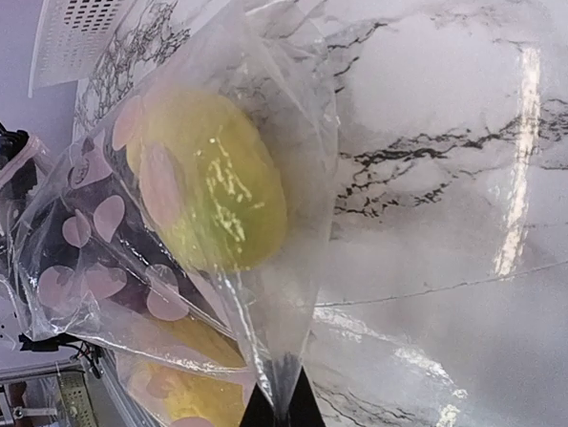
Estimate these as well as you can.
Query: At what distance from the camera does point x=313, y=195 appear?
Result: 12.4 centimeters
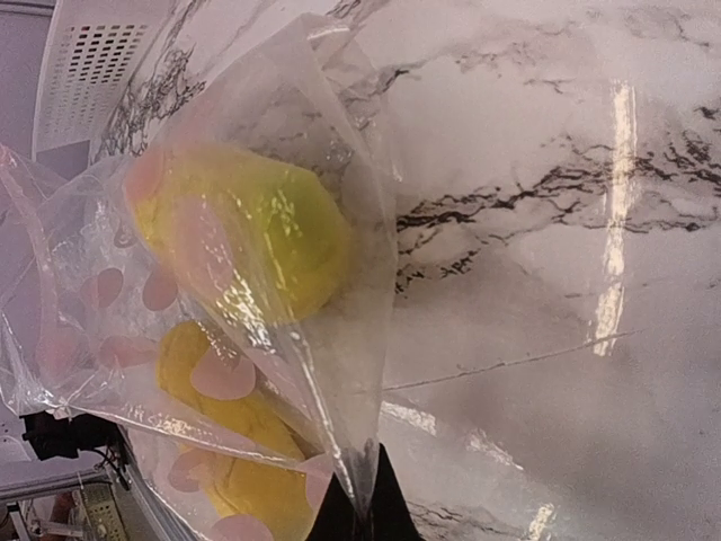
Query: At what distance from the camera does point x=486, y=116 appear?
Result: 9.6 centimeters
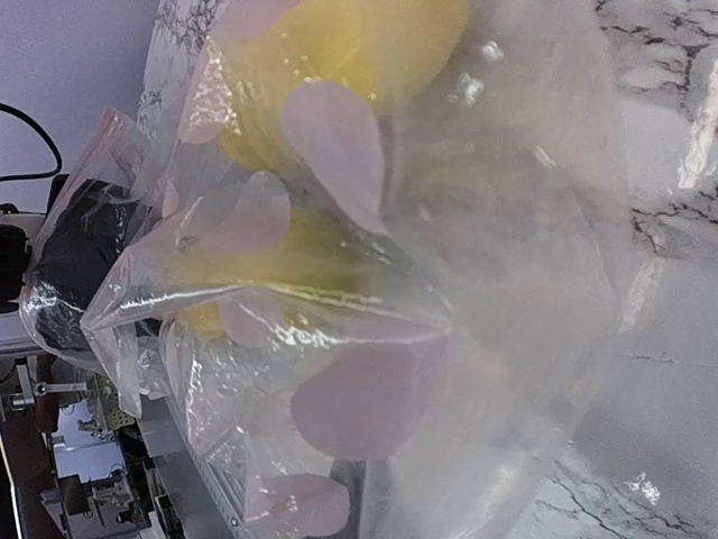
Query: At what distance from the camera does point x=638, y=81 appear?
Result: 7.1 centimeters
